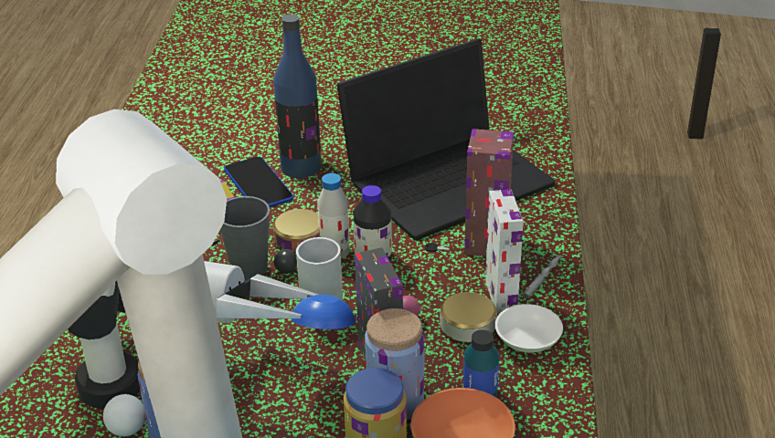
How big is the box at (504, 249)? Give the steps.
Actual size ≈ 19.0 cm
Edges: (501, 311), (507, 190)
Size in pixels = √((507 - 501)² + (311 - 190)²) = 121 px
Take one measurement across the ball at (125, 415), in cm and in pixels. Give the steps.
Actual size ≈ 5.4 cm
Edges: (103, 415), (144, 415)
Size in pixels = 144 - 103 = 41 px
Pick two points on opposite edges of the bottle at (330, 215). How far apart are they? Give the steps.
Actual size ≈ 4.7 cm
Edges: (318, 216), (347, 215)
Size in pixels = √((347 - 318)² + (216 - 215)²) = 29 px
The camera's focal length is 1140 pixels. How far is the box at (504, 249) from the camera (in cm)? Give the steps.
Depth = focal length × actual size / size in pixels = 1140 × 19.0 / 121 = 179.0 cm
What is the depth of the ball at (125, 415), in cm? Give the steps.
Depth = focal length × actual size / size in pixels = 1140 × 5.4 / 41 = 150.1 cm
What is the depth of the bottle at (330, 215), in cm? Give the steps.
Depth = focal length × actual size / size in pixels = 1140 × 4.7 / 29 = 184.8 cm
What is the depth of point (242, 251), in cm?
180.0
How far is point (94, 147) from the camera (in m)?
0.997
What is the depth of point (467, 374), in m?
1.585
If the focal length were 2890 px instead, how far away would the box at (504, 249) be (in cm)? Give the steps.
Depth = focal length × actual size / size in pixels = 2890 × 19.0 / 121 = 453.8 cm
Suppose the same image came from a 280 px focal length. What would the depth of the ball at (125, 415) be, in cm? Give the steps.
Depth = focal length × actual size / size in pixels = 280 × 5.4 / 41 = 36.9 cm
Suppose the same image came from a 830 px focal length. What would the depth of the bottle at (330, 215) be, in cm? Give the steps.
Depth = focal length × actual size / size in pixels = 830 × 4.7 / 29 = 134.5 cm
